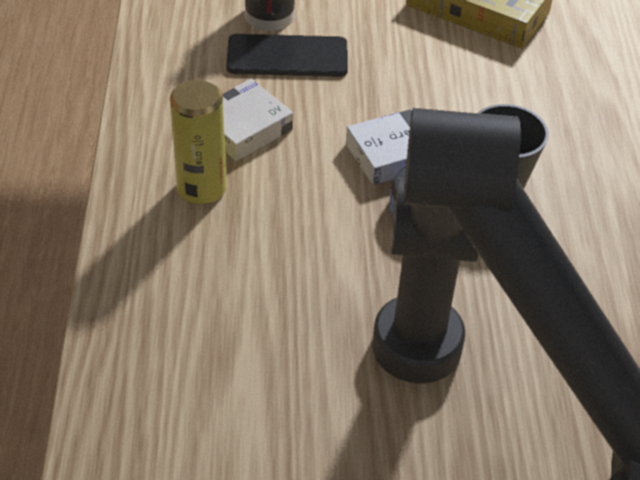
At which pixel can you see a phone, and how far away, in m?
(287, 55), 1.406 m

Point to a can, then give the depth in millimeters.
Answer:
(198,141), 1175 millimeters

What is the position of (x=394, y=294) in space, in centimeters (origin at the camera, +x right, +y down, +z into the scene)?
(7.5, 5.5, 117.4)

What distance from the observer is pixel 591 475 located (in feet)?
3.422

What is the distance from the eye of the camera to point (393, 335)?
1096 millimetres

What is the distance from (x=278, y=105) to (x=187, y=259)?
0.746 feet

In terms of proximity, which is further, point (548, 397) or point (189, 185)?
point (189, 185)

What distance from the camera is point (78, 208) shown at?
2.489m

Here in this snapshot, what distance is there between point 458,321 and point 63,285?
139.5cm

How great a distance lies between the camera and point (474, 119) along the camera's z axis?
0.780 metres

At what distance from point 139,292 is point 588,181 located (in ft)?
1.656

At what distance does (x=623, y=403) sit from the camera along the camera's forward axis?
851 mm

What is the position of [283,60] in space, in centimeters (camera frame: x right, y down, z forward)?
(-4.3, -21.4, 139.9)

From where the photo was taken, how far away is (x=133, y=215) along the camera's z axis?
123.4 centimetres

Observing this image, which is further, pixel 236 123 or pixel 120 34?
pixel 120 34

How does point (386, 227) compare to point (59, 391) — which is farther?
point (386, 227)

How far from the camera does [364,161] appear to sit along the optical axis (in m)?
1.278

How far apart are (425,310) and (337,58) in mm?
462

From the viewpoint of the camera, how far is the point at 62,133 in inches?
104.00
